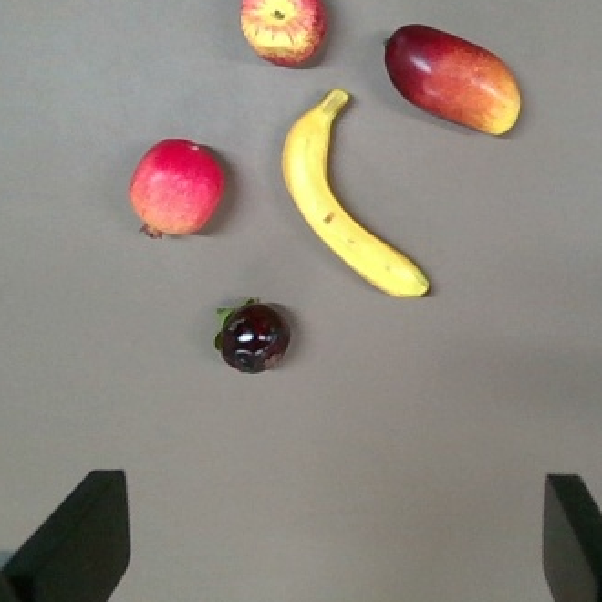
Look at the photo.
Which has fewer pixel columns between it and the image's right edge: the plain pink-red round fruit at (177,181) or the banana?
=> the banana
If the picture were reflected across its vertical centre line, is the plain pink-red round fruit at (177,181) then to the left or right of the banana?
=> right
